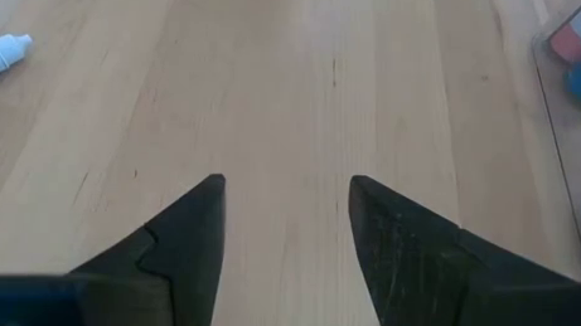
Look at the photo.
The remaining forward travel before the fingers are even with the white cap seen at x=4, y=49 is one hundred twenty-seven millimetres.
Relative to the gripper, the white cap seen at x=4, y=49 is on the left.
